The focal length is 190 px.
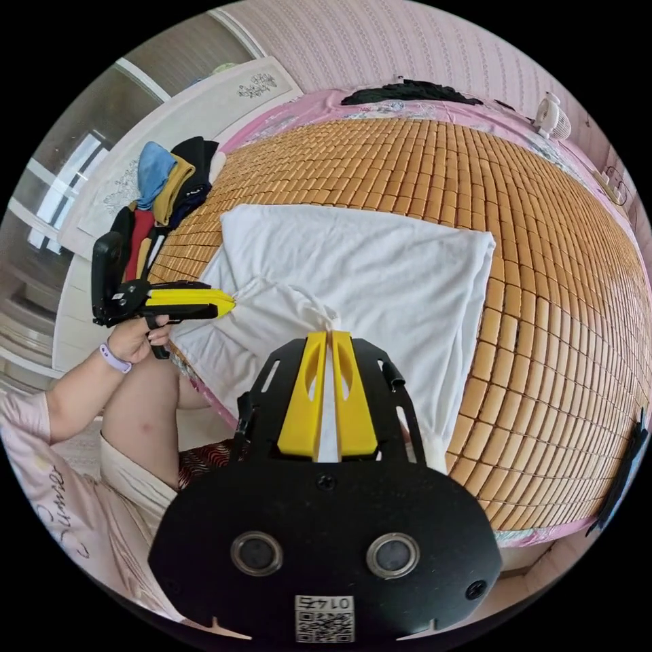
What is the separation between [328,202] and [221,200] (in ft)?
1.37

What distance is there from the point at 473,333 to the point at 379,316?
0.372 feet

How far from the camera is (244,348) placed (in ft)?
0.92

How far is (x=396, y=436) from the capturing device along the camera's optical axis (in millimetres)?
60

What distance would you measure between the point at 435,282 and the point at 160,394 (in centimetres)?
62.0

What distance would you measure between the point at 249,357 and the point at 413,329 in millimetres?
229

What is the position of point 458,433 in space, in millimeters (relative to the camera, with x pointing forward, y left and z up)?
(163, -145, -111)

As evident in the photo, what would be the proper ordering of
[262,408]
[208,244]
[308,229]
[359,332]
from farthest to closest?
[208,244], [308,229], [359,332], [262,408]

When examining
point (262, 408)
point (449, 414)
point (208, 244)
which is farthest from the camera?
point (208, 244)

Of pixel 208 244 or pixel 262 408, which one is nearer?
pixel 262 408

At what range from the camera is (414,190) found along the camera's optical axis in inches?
10.22

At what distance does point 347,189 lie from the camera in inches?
11.88

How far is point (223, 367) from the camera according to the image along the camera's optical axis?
0.28 metres

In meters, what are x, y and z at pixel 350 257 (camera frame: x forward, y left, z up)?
(0.259, -0.035, 0.106)

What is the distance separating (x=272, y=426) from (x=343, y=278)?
0.731ft

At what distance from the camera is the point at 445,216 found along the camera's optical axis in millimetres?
231

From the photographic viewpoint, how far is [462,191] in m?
0.23

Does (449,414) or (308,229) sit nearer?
(449,414)

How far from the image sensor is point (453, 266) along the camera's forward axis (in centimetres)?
20.8

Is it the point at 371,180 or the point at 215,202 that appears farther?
the point at 215,202

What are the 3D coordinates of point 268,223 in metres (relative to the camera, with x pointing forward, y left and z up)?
(0.335, 0.116, 0.216)

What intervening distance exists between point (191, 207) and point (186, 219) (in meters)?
0.06

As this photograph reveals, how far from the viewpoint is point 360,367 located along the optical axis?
90 mm
